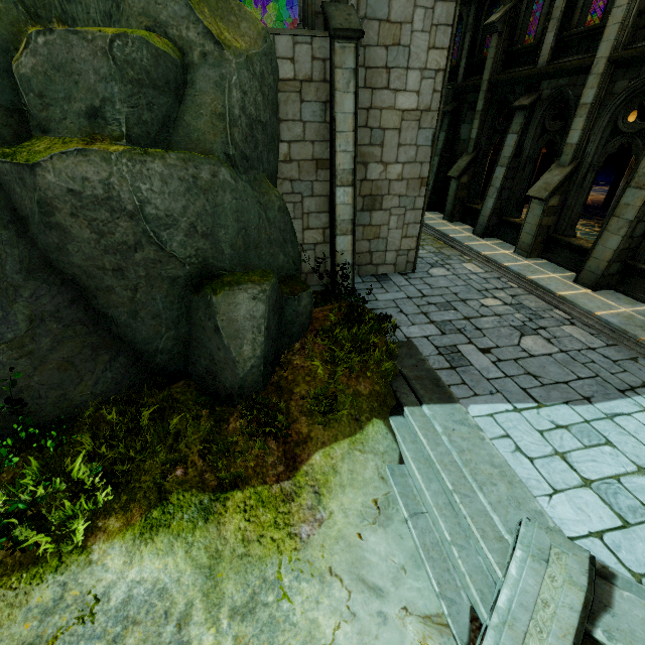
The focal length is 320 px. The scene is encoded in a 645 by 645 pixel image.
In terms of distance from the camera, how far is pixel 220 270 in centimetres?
541

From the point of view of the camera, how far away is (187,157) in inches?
184

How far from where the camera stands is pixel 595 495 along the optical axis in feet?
14.1

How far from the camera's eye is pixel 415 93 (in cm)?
826

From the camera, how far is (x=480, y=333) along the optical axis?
25.1 ft

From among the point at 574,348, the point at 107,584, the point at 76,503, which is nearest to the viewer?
the point at 107,584

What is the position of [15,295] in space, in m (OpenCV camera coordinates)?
(-4.19, -0.36, 4.40)

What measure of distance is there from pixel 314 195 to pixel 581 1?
993cm

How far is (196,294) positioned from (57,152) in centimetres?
240

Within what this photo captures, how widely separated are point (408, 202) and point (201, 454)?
859 centimetres

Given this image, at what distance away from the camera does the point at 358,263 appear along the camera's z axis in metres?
10.4

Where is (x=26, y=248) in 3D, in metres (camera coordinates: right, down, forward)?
(-4.12, -1.03, 4.50)

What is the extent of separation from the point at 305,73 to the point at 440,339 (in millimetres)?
6721

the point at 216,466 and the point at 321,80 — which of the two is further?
the point at 321,80

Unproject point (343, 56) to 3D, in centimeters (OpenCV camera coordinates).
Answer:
(45, -574, 696)

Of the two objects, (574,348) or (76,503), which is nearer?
(76,503)

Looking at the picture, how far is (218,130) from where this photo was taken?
16.7ft

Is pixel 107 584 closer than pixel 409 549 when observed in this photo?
Yes

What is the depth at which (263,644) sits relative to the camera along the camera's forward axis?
3.56m

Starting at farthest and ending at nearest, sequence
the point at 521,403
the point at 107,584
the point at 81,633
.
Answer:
the point at 521,403 > the point at 107,584 > the point at 81,633

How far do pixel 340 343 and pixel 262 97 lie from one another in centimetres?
458

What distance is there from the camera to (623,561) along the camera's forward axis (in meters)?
3.64

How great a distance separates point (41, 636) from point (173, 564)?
4.08 ft
